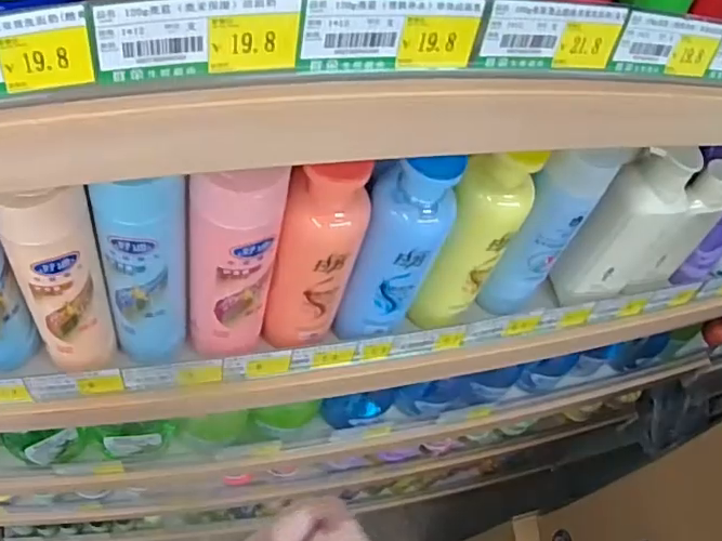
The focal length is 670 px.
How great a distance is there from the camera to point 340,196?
16.68 inches

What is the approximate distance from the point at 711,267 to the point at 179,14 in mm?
661

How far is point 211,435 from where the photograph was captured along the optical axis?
71.3cm

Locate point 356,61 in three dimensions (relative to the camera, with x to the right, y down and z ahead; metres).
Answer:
(0.000, -0.087, 0.270)

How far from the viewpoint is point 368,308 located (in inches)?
20.41

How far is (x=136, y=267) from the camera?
1.334 feet

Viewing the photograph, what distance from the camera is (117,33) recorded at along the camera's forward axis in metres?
0.224

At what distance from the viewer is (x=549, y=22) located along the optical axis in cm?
28.0

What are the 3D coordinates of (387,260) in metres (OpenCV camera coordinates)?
(0.019, -0.007, 0.472)

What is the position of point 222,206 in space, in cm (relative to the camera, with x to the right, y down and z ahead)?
(-7.9, -3.7, 37.2)

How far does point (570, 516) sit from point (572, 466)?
0.541m

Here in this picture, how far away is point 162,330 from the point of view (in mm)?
488

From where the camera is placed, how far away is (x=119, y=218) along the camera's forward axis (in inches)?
14.82

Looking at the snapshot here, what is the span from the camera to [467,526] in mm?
1603

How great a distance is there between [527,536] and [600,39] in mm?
870
